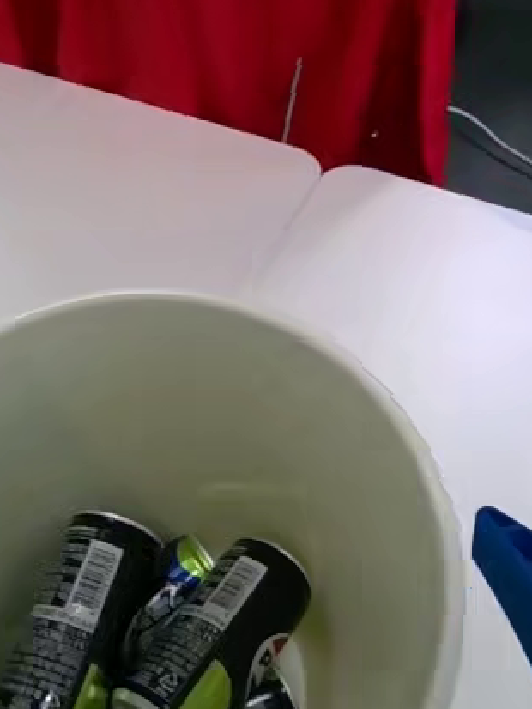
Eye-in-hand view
The point at (139,538) vs the point at (525,47): is the first one nearer the camera? Reply YES or NO.
=> YES
In this picture, how far from the camera is the point at (361,472) in metres? Roughly is fine.
=> 0.27
How far is the point at (289,162) located from the point at (525,47) in metres? Roughly is fine.
=> 2.15
What is the distance between the point at (361,472) and the point at (436,256), measured point to point in metres? Roughly is fine.
=> 0.39
Please report the distance between the lens and the point at (102,206). Use metres. Roughly is fine.
=> 0.64
Please tell me the depth of the point at (436,256) as seen from the camera. Use metres. Roughly is fine.
=> 0.61
